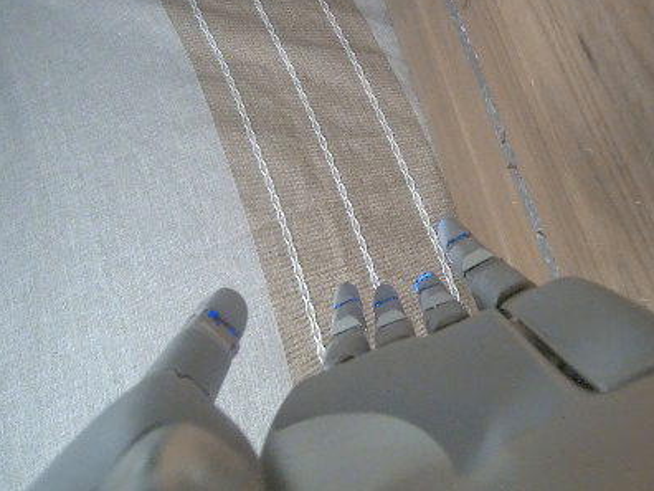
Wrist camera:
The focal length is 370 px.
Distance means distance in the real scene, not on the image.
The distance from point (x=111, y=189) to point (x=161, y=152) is 98 millimeters.
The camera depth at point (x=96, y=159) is 718 millimeters.
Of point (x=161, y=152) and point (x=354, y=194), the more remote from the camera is point (x=161, y=152).
